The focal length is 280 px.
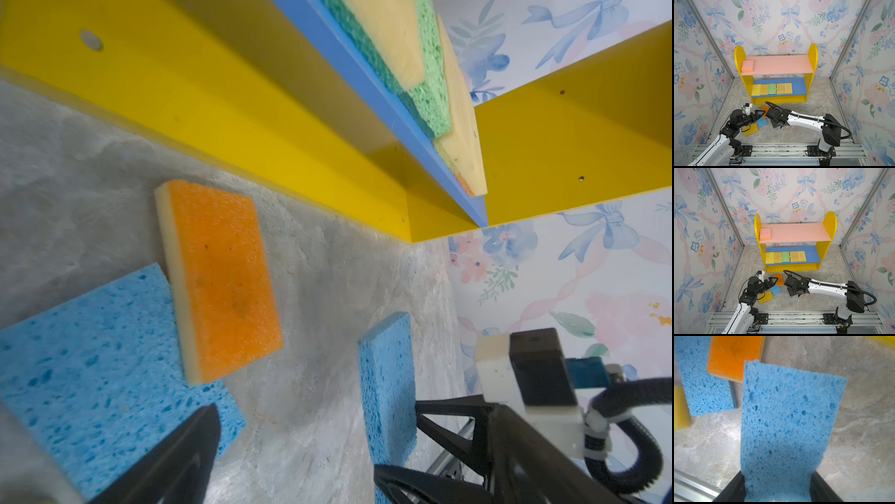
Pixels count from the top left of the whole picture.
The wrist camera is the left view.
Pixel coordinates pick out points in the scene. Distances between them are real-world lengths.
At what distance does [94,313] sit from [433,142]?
0.814 ft

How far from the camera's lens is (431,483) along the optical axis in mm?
169

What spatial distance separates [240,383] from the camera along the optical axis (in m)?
0.221

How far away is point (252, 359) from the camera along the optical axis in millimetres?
196

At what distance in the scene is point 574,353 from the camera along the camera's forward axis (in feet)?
2.028

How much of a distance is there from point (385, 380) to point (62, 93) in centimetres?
24.9

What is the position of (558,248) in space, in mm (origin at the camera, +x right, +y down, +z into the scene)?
(567, -7, 680)

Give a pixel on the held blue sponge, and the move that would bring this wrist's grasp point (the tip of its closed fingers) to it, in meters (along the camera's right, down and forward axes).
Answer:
(386,383), offset (0.032, 0.037, 0.110)

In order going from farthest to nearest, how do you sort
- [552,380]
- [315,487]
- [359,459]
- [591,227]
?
[591,227] > [359,459] > [315,487] > [552,380]

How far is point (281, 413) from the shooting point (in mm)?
244

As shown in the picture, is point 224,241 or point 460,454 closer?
point 224,241

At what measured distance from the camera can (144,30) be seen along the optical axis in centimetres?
19.8

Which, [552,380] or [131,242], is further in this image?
[131,242]

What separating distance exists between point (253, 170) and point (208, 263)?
101 mm

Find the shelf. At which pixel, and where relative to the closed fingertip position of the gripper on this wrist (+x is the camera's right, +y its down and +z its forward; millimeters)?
(219, 100), offset (-99, -167, 143)

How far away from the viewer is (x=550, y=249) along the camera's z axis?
0.691 metres

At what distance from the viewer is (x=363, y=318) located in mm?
371

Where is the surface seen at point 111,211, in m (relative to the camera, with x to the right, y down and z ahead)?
(-0.133, -0.022, 0.177)

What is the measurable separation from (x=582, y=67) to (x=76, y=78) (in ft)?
1.864
